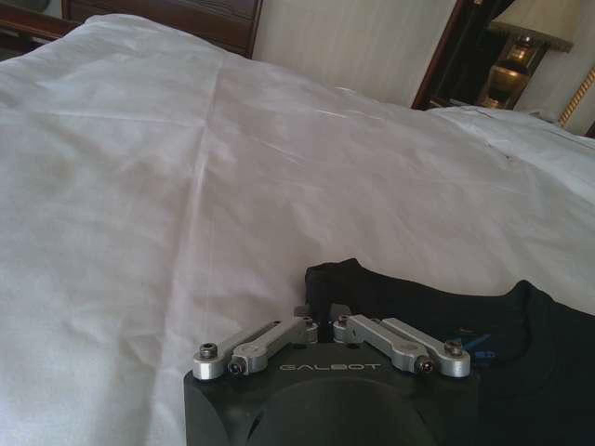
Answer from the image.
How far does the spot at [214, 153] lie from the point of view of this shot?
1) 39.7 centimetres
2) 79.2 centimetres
1)
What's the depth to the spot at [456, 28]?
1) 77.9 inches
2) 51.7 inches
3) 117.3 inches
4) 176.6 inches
3)
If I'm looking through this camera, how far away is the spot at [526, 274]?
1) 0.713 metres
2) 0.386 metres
2)
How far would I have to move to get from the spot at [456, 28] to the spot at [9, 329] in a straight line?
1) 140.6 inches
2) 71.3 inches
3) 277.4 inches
1)
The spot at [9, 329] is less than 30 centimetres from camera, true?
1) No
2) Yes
2)
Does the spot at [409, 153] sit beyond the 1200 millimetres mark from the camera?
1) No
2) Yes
1)
